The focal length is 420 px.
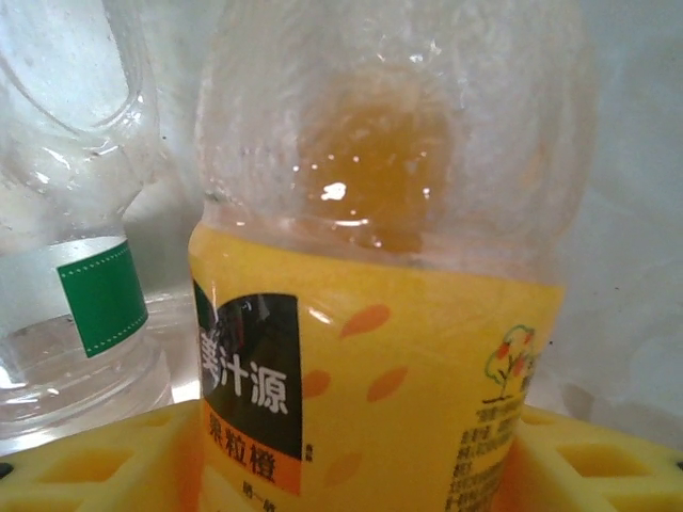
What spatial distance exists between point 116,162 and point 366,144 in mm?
64

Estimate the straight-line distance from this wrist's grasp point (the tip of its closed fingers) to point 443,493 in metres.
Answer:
0.040

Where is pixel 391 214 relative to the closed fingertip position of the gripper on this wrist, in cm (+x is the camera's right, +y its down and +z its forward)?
(1.1, -4.6, 0.9)

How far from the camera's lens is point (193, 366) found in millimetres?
114

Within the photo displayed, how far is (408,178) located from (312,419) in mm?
65

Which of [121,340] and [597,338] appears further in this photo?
[597,338]

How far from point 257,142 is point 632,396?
4.68 inches

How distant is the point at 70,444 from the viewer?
70 mm

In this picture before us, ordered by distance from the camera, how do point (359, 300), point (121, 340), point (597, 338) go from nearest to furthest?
point (359, 300), point (121, 340), point (597, 338)

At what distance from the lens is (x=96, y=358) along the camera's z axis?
0.084 metres

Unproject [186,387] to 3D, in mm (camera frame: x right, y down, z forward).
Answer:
(-43, 35, 116)

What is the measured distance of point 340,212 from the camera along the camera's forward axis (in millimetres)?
103

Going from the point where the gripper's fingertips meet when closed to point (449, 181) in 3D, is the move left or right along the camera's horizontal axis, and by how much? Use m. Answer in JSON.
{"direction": "right", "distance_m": 0.025}

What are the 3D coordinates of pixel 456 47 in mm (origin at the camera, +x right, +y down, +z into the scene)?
(27, -51, 100)

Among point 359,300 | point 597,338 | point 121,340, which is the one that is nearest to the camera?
point 359,300

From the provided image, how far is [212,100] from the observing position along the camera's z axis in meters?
0.104

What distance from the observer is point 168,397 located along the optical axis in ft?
0.375

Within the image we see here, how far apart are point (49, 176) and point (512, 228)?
0.393ft

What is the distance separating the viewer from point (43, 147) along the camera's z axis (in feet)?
0.354

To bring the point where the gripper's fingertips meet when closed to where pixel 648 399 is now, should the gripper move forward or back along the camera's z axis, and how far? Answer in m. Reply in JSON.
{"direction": "forward", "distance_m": 0.018}

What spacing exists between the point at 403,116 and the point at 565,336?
7.0 cm

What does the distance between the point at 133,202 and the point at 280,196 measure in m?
0.039

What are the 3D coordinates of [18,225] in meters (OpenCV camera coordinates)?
(-0.086, -0.009, 0.111)

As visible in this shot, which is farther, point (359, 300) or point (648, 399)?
point (648, 399)

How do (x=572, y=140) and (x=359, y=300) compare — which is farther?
(x=572, y=140)

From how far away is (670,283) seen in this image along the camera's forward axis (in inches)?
4.19

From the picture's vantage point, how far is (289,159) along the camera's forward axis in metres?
0.104
